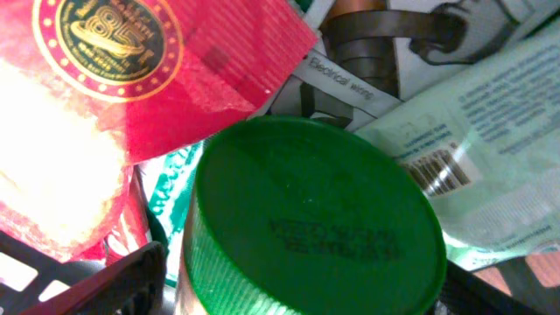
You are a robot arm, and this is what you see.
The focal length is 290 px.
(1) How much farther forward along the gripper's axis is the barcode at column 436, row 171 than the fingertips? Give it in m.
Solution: 0.007m.
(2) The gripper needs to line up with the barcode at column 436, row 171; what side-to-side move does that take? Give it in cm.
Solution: 4.9cm to the right.
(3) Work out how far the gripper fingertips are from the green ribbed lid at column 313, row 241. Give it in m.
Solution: 0.037m.
